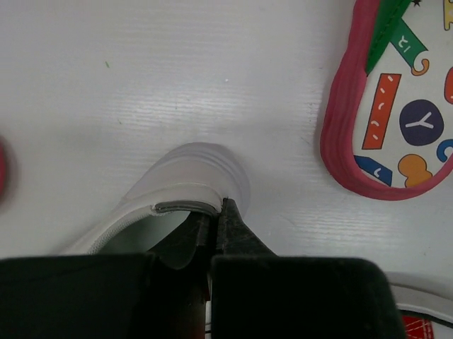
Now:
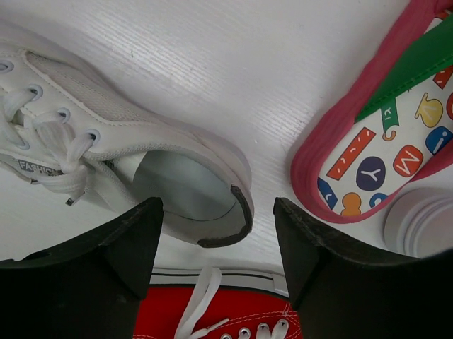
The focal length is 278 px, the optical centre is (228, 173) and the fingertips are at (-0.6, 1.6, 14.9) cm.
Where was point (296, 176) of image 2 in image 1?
[331, 164]
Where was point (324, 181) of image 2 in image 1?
[363, 156]
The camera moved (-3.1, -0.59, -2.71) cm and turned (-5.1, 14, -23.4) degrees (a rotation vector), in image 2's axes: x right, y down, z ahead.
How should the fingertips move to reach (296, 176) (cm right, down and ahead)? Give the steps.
In image 1: (331, 164)
Lens distortion: small
With the camera's turn undone = (331, 164) rotated by (5.1, -14, 23.4) degrees = (261, 167)
Parallax in x = 261 - 296 = -35 px
Pixels from centre = 261 - 228 = 33 px
Depth = (focal length * move right - pixels from centre * move ahead) / parallax = (278 * (-3.1) - 33 * (-2.71)) / (-35) = (-861.8 - (-89.43)) / (-35) = -772.37 / (-35) = 22.1 cm
Right of the camera = (x - centre x) * depth / focal length = (296 - 228) * 22.1 / 278 = 5.4 cm
Down from the camera = (y - centre y) * depth / focal length = (176 - 173) * 22.1 / 278 = 0.2 cm
From the fingertips = (right, down, depth) - fingertips = (5.4, 0.2, 22.1) - (-0.6, 1.6, 14.9) = (6.0, -1.4, 7.2) cm
If I closed now, would that point be between the fingertips? no
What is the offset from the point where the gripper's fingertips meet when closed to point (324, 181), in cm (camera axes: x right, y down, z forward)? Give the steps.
In image 1: (363, 156)
Lens distortion: small
With the camera's turn undone = (363, 156) rotated by (5.1, -14, 23.4) degrees = (289, 172)
Parallax in x = 289 - 324 = -35 px
Pixels from centre = 289 - 228 = 61 px
Depth = (focal length * move right - pixels from centre * move ahead) / parallax = (278 * (-3.1) - 61 * (-2.71)) / (-35) = (-861.8 - (-165.31)) / (-35) = -696.49 / (-35) = 19.9 cm
Right of the camera = (x - centre x) * depth / focal length = (324 - 228) * 19.9 / 278 = 6.9 cm
Down from the camera = (y - centre y) * depth / focal length = (181 - 173) * 19.9 / 278 = 0.6 cm
From the fingertips = (right, down, depth) - fingertips = (6.9, 0.6, 19.9) - (-0.6, 1.6, 14.9) = (7.5, -1.0, 5.0) cm
If I closed now, would that point be between the fingertips? no
